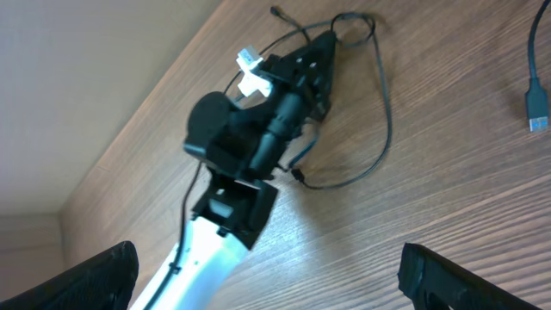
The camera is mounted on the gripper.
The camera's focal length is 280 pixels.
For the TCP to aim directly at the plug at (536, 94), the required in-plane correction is 9.4 in right and 0.7 in up.
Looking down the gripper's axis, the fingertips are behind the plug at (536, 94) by 7.1 in.
